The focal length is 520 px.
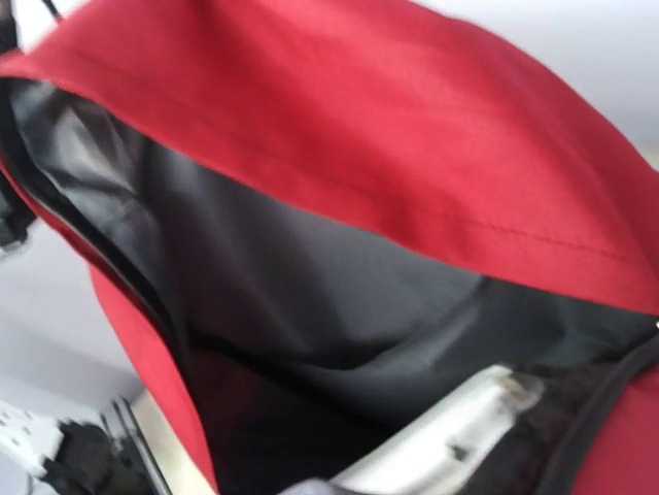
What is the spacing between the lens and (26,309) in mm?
706

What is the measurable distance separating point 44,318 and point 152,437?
0.240 m

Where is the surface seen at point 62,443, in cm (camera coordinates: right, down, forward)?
(-30.3, 22.6, 54.8)

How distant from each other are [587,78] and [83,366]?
2.760 ft

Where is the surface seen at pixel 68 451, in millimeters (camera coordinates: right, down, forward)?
(-295, 234, 547)

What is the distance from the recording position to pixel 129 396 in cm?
82.3

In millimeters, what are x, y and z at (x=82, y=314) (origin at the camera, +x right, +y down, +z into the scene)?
(-367, 100, 753)

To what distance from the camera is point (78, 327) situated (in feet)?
2.473

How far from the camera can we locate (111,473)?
58.5cm

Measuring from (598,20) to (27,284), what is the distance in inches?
32.60

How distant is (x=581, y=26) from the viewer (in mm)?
568

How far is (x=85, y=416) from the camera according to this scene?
0.807 metres

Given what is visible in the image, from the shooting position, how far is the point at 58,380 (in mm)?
762

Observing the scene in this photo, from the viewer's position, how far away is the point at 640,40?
52.0cm

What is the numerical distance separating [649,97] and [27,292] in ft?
2.868

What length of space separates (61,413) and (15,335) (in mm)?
160

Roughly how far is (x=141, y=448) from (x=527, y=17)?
30.76 inches

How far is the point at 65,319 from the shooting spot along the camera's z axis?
0.741 metres
